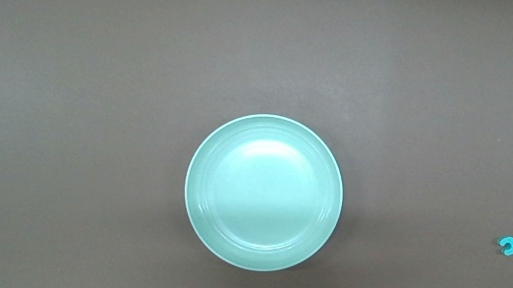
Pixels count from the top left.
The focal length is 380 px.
Question: The green plate at (263, 191) — how wide is it in reality?
Answer: approximately 19.5 centimetres

Question: In this picture, how far from the camera is the green plate at (263, 191)?
Answer: approximately 49.8 centimetres

